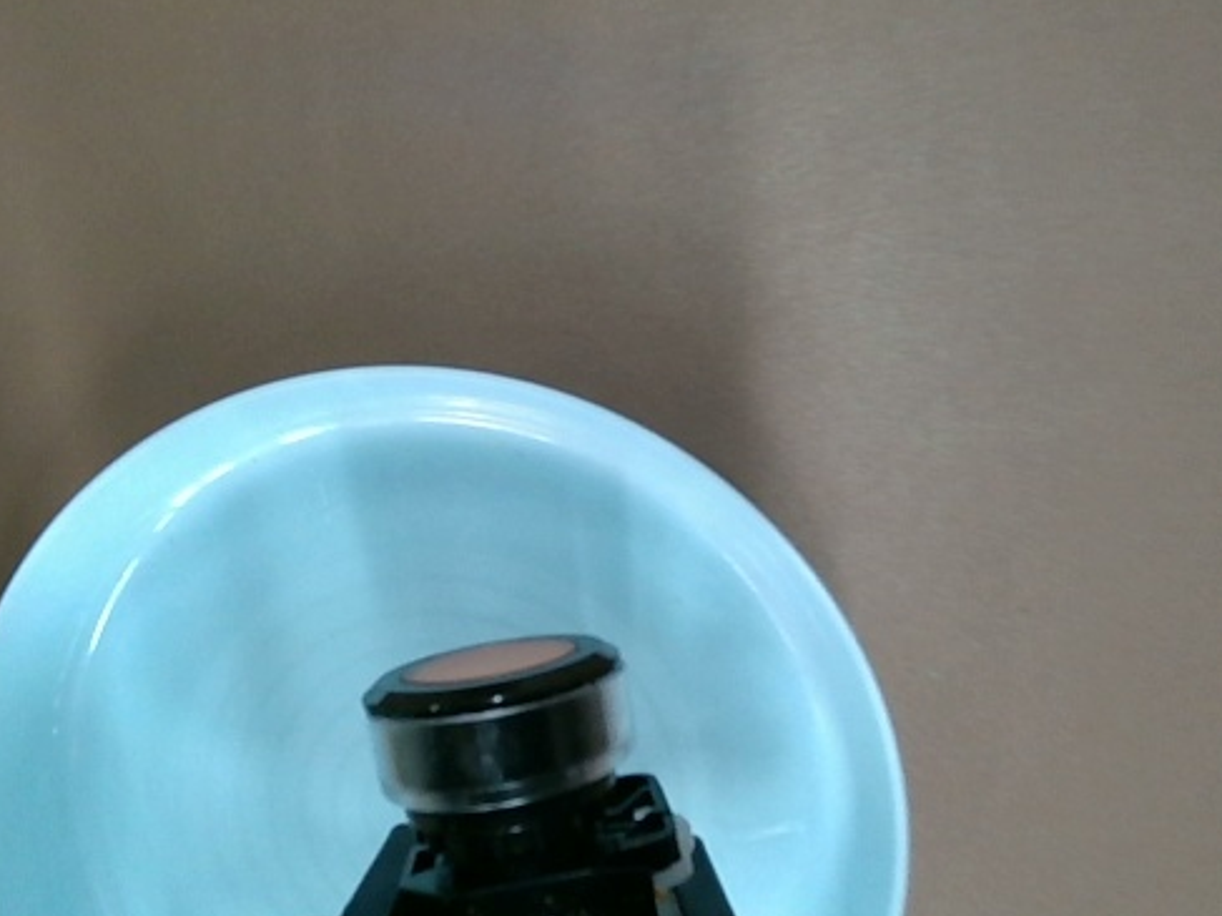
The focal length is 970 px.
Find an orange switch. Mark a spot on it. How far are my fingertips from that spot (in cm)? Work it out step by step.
Where the fingertips would meet: at (557, 889), depth: about 16.4 cm
Orange switch: at (500, 729), depth: about 12.5 cm
Ahead = object depth - fingertip depth = 12.5 - 16.4 = -3.9 cm
Right of the fingertips: about -0.5 cm
Down from the fingertips: about -3.5 cm
Straight-line distance = sqrt(ahead^2 + right^2 + down^2) = sqrt((-3.9)^2 + (-0.5)^2 + (-3.5)^2) = 5.3 cm
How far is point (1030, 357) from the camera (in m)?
0.182
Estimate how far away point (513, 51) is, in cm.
17.7
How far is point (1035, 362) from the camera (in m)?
0.182
